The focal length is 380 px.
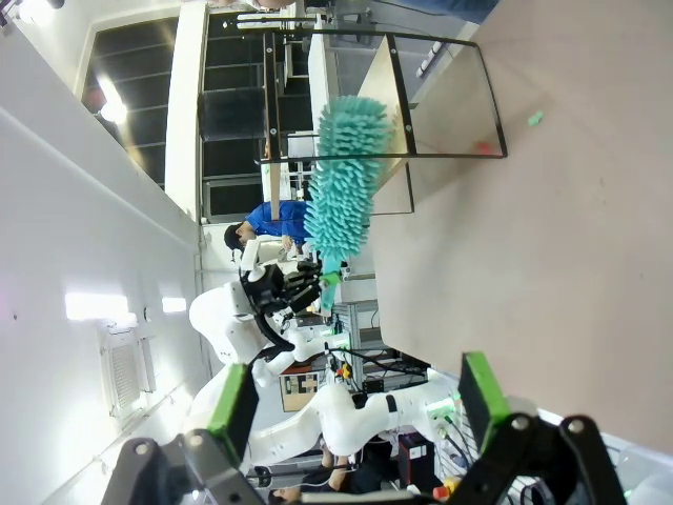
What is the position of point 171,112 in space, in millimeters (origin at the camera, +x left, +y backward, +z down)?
(2632, -5306, -2362)

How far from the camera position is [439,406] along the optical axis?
1.001 m

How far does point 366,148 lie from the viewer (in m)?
0.531

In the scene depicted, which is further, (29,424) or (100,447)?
(100,447)

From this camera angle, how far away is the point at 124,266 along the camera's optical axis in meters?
3.064

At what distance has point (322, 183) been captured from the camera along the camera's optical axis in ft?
1.866

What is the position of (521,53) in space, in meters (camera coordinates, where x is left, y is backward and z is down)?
(-0.252, -0.420, -0.284)

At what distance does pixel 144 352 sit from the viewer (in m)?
3.265

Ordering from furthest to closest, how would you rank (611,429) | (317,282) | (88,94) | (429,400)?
1. (88,94)
2. (429,400)
3. (317,282)
4. (611,429)

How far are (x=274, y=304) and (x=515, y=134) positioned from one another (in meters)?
0.517

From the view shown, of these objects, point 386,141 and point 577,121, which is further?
point 386,141

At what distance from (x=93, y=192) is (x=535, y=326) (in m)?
3.047

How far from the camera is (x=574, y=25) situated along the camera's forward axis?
12.22 inches

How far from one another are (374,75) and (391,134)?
0.132 m

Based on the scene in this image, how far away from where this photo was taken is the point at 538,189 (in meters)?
0.444

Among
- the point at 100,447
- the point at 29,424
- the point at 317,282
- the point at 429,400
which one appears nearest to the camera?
the point at 317,282

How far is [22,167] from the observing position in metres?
1.555

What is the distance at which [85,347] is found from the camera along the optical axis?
2183 millimetres

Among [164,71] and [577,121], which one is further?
[164,71]

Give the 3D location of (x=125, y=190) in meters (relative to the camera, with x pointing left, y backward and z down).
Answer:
(1.951, -3.071, -0.641)

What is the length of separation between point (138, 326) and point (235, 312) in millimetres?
3087

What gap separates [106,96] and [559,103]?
6.789 metres

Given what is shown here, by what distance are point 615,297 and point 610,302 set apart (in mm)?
10
